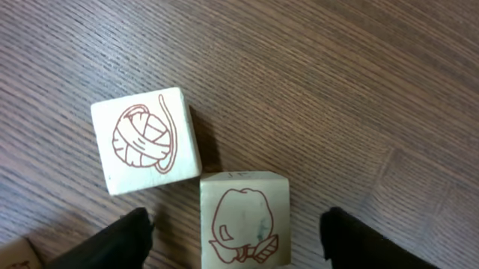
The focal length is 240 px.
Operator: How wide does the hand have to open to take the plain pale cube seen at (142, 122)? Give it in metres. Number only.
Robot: 0.030
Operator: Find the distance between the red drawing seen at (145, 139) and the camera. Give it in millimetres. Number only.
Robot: 78
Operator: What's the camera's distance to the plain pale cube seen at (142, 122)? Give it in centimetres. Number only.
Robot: 7.8
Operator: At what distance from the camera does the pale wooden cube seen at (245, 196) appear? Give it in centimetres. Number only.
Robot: 8.0
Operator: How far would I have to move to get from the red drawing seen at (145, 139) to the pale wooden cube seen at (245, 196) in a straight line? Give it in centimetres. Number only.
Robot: 3.7
